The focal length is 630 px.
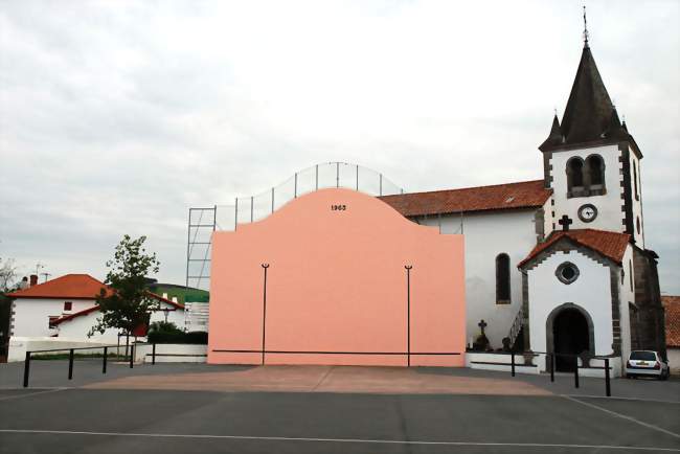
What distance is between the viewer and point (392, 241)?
26281 mm

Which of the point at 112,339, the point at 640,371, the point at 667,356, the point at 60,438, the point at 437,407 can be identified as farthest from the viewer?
the point at 112,339

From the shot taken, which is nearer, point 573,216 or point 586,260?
point 586,260

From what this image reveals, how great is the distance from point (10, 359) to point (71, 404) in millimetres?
22419

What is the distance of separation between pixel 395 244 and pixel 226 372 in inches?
352

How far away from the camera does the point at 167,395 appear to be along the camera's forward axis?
14.3 meters

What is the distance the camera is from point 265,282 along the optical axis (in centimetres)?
2634

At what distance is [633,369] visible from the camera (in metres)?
24.5

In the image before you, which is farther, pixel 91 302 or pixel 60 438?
pixel 91 302

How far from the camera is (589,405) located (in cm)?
1407

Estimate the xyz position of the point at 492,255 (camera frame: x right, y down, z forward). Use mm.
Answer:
(8128, 1536, 33562)

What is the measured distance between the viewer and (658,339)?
30047mm

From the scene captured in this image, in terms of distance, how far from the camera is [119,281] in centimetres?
3019

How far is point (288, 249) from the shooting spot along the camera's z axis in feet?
87.0

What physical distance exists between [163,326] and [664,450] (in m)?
26.3

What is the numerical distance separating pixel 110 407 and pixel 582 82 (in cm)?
3379

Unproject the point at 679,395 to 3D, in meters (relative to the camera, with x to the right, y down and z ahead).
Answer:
(9.27, 4.62, 17.17)

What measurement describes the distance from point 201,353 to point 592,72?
2768 centimetres

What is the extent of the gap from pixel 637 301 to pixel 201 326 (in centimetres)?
2108

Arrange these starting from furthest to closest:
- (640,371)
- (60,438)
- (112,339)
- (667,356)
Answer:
1. (112,339)
2. (667,356)
3. (640,371)
4. (60,438)

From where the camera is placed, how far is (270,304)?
26188mm

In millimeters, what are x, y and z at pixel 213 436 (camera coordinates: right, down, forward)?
(-1818, 3024, 9062)
